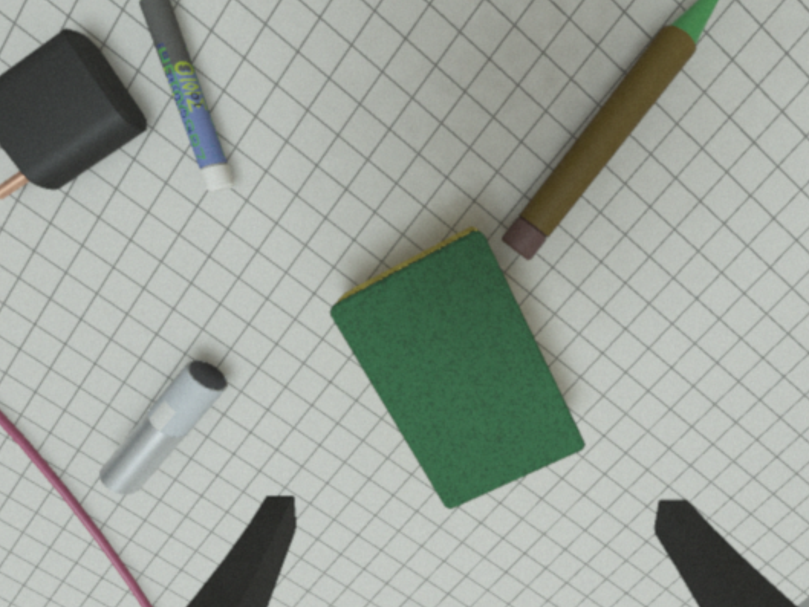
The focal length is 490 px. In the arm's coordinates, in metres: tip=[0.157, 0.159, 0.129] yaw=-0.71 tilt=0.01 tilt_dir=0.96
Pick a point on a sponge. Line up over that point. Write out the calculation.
Sponge: at (458, 369)
Where the gripper would land: (456, 365)
Offset right in the picture ≈ 0.001 m
Offset up in the picture ≈ -0.002 m
Picture right, in the arm's axes = (cos(yaw), sin(yaw)) = (cos(-0.71), sin(-0.71)) = (0.758, -0.652)
Picture up, in the arm's axes = (-sin(yaw), cos(yaw)) = (0.652, 0.758)
Move = offset right × picture right + offset up × picture up = 0.001 × (0.758, -0.652) + (-0.002) × (0.652, 0.758) = (-0.001, -0.002) m
New position = tip + move = (0.157, 0.159) + (-0.001, -0.002) = (0.156, 0.157) m
Distance to move = √((-0.001)² + (-0.002)²) = 0.002 m
Lined up already (within 0.02 m)? 0.002 < 0.02, so yes
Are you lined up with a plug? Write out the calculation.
Plug: at (55, 113)
Where the gripper would land: (456, 365)
Offset right in the picture ≈ -0.139 m
Offset up in the picture ≈ 0.085 m
Picture right, in the arm's axes = (cos(yaw), sin(yaw)) = (cos(-0.71), sin(-0.71)) = (0.758, -0.652)
Picture up, in the arm's axes = (-sin(yaw), cos(yaw)) = (0.652, 0.758)
Move = offset right × picture right + offset up × picture up = -0.139 × (0.758, -0.652) + 0.085 × (0.652, 0.758) = (-0.050, 0.155) m
New position = tip + move = (0.157, 0.159) + (-0.050, 0.155) = (0.107, 0.314) m
Distance to move = √((-0.050)² + 0.155²) = 0.163 m
Lined up (within 0.02 m)? 0.163 ≥ 0.02, so no
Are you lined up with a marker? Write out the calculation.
Marker: at (612, 126)
Where the gripper would land: (456, 365)
Offset right in the picture ≈ 0.052 m
Offset up in the picture ≈ 0.085 m
Picture right, in the arm's axes = (cos(yaw), sin(yaw)) = (cos(-0.71), sin(-0.71)) = (0.758, -0.652)
Picture up, in the arm's axes = (-sin(yaw), cos(yaw)) = (0.652, 0.758)
Move = offset right × picture right + offset up × picture up = 0.052 × (0.758, -0.652) + 0.085 × (0.652, 0.758) = (0.095, 0.031) m
New position = tip + move = (0.157, 0.159) + (0.095, 0.031) = (0.252, 0.190) m
Distance to move = √(0.095² + 0.031²) = 0.100 m
Lined up (within 0.02 m)? 0.100 ≥ 0.02, so no
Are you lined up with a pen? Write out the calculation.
Pen: at (182, 81)
Where the gripper would land: (456, 365)
Offset right in the picture ≈ -0.098 m
Offset up in the picture ≈ 0.097 m
Picture right, in the arm's axes = (cos(yaw), sin(yaw)) = (cos(-0.71), sin(-0.71)) = (0.758, -0.652)
Picture up, in the arm's axes = (-sin(yaw), cos(yaw)) = (0.652, 0.758)
Move = offset right × picture right + offset up × picture up = -0.098 × (0.758, -0.652) + 0.097 × (0.652, 0.758) = (-0.011, 0.137) m
New position = tip + move = (0.157, 0.159) + (-0.011, 0.137) = (0.146, 0.296) m
Distance to move = √((-0.011)² + 0.137²) = 0.137 m
Lined up (within 0.02 m)? 0.137 ≥ 0.02, so no
